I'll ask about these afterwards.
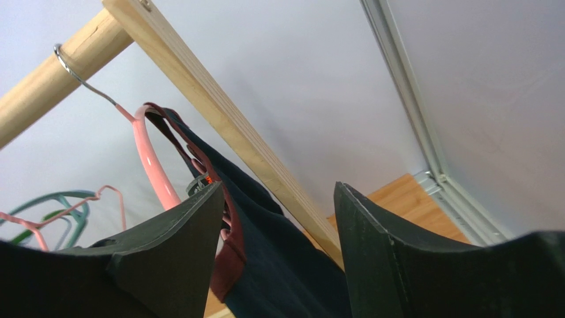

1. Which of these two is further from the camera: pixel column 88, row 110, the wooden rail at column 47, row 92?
pixel column 88, row 110
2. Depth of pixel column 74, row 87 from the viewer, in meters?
0.230
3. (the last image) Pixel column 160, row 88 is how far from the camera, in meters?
0.502
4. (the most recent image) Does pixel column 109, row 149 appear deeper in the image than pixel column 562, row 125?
yep
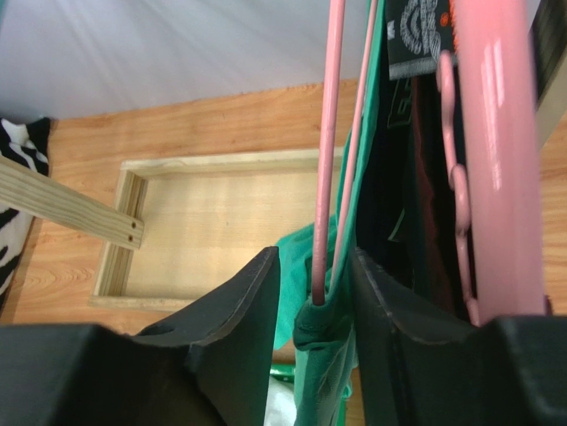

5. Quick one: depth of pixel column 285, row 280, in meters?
0.443
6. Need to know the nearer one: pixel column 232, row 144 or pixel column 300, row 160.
pixel column 300, row 160
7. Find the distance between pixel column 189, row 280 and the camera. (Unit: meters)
0.600
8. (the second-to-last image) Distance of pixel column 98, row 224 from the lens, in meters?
0.647
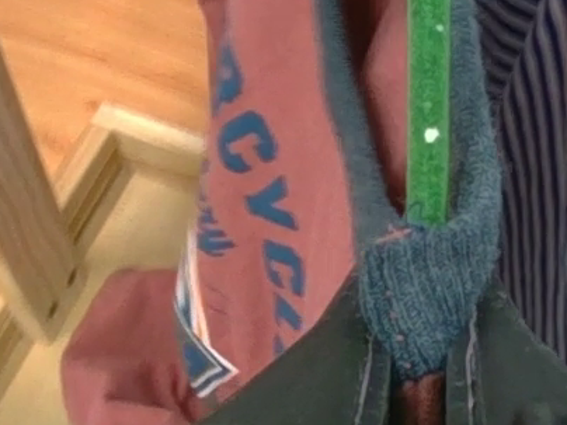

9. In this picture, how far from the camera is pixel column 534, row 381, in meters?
0.088
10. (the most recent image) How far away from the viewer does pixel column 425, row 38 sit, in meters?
0.106
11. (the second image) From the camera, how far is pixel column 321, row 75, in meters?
0.635
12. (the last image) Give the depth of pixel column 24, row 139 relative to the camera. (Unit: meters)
0.434
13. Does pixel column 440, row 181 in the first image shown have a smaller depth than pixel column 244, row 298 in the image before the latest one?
nope
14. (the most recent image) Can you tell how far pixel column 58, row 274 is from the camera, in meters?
0.533
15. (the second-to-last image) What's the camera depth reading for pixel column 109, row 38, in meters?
0.589
